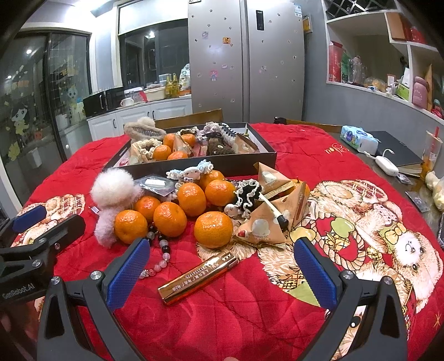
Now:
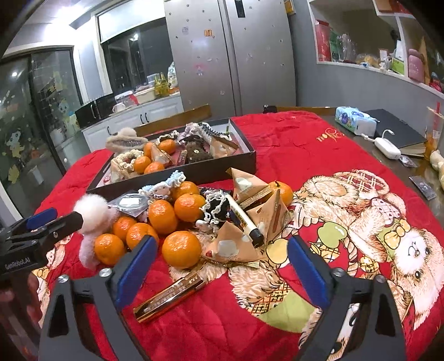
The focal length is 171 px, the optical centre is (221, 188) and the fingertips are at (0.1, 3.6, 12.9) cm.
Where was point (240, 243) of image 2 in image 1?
[271, 224]
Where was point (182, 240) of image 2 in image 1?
[217, 219]
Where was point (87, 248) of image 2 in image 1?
[107, 223]
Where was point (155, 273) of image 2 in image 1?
[181, 253]
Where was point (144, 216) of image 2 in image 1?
[169, 198]
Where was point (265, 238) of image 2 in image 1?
[290, 223]
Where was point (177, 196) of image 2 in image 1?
[206, 182]
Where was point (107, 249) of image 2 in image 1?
[129, 225]
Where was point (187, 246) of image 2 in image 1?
[222, 224]
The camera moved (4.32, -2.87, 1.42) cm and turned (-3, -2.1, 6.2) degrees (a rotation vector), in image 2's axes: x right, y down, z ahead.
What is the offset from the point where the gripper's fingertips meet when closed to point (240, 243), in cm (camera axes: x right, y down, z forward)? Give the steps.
Same point in image 1: (271, 224)
Lens distortion: small
With the camera's turn undone = (271, 224) rotated by (3, 2.1, -6.2) degrees = (281, 209)
Parallax in x = 281 - 240 = 41 px
Pixels from centre = 281 - 221 = 60 px
Depth = (focal length * move right - pixels from centre * move ahead) / parallax = (171 * 4.32 - 60 * 1.42) / 41 = (738.72 - 85.2) / 41 = 653.52 / 41 = 15.9 cm
Right of the camera: about 1.8 cm
Down from the camera: about 5.3 cm
From the fingertips = (right, down, depth) - fingertips = (1.8, 5.3, 15.9) - (0.1, 3.6, 12.9) = (1.7, 1.7, 3.0) cm
If I closed now, would that point be between the fingertips? no
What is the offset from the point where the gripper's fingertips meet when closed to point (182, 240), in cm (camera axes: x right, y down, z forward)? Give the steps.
Same point in image 1: (217, 219)
Lens distortion: small
With the camera's turn undone = (217, 219) rotated by (3, 2.1, -6.2) degrees = (226, 210)
Parallax in x = 226 - 182 = 44 px
Pixels from centre = 226 - 221 = 5 px
Depth = (focal length * move right - pixels from centre * move ahead) / parallax = (171 * 4.32 - 5 * 1.42) / 44 = (738.72 - 7.1) / 44 = 731.62 / 44 = 16.6 cm
Right of the camera: about -4.0 cm
Down from the camera: about 5.3 cm
From the fingertips = (right, down, depth) - fingertips = (-4.0, 5.3, 16.6) - (0.1, 3.6, 12.9) = (-4.1, 1.7, 3.7) cm
If I closed now, would that point be between the fingertips? no
